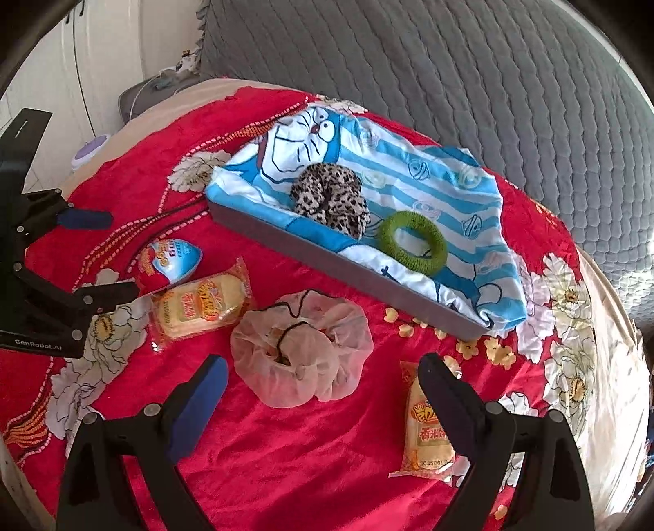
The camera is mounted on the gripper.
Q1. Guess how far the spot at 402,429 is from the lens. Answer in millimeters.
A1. around 165 mm

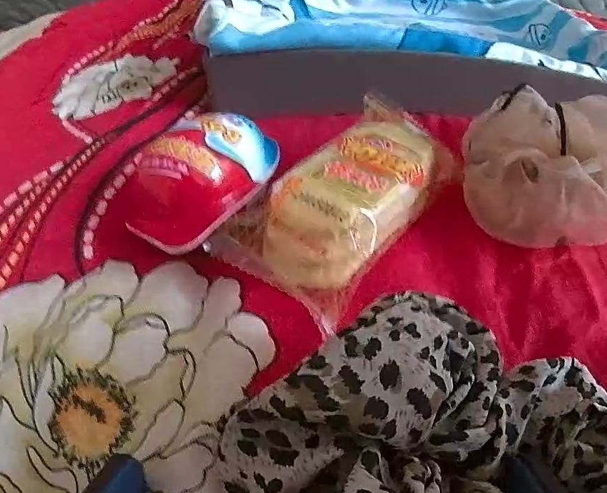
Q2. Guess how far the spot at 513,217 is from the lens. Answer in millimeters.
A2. around 144 mm

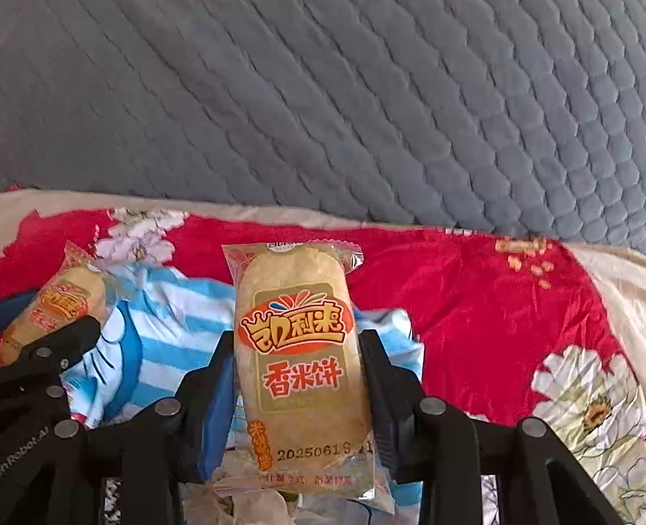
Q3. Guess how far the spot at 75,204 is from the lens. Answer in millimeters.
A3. around 429 mm

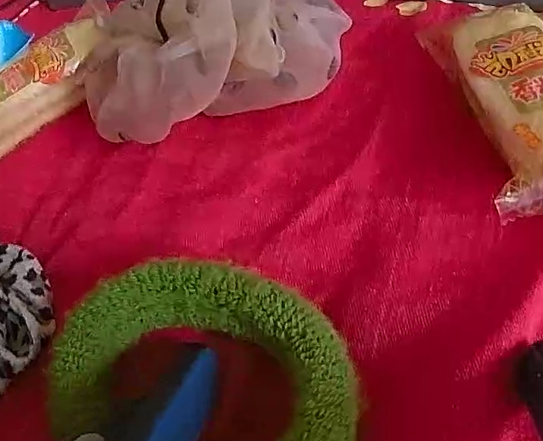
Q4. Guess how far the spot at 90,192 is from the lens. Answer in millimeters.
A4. around 158 mm

